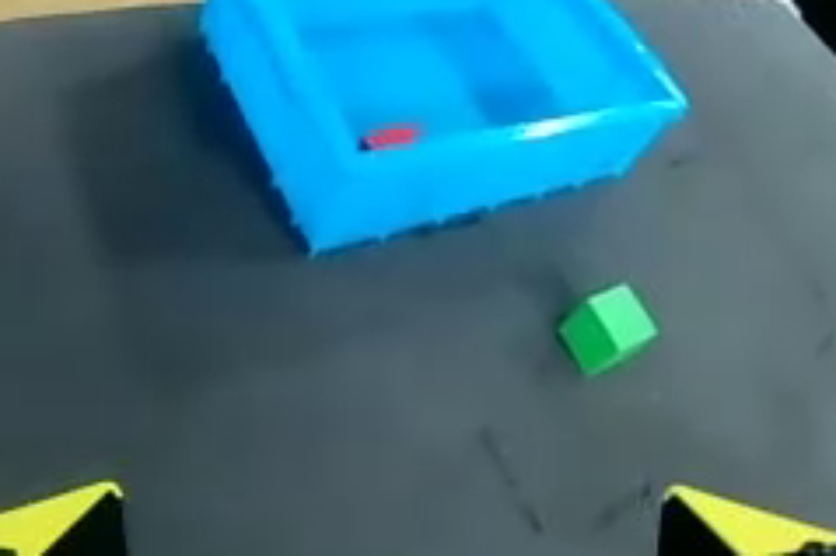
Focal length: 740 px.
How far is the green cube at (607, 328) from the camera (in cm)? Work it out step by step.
True size: about 4.4 cm
Opposite edges: (568, 352), (646, 305)
Apparent size = sqrt((646 - 568)^2 + (352 - 305)^2) = 91 px
Depth = focal length * true size / apparent size = 740 * 4.4 / 91 = 35.8 cm
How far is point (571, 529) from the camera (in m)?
0.292
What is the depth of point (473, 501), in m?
0.286
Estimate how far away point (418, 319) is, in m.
0.331
